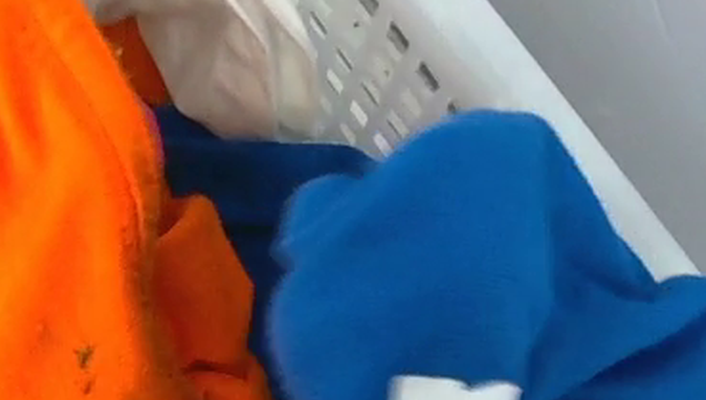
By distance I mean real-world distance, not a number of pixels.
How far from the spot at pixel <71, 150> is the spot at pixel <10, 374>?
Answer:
Somewhere around 1.5 inches.
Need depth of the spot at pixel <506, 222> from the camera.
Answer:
The depth is 3.9 inches.
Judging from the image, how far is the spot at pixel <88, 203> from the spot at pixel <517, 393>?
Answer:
Straight line: 3.3 inches.
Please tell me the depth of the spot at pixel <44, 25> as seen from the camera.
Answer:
Roughly 5.9 inches.
